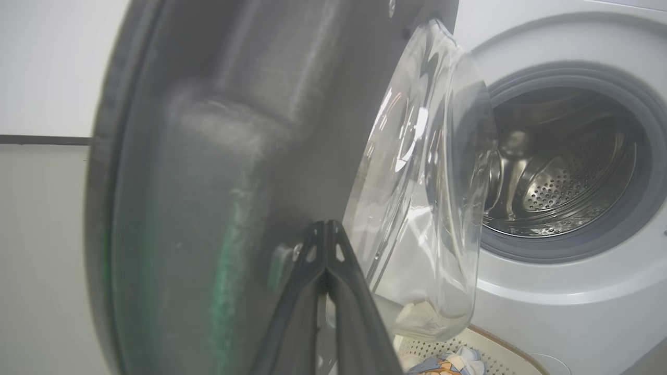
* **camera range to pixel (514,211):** 756 mm
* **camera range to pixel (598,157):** 629 mm
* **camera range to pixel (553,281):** 465 mm
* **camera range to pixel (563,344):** 477 mm
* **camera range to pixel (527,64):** 379 mm
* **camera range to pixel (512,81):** 394 mm
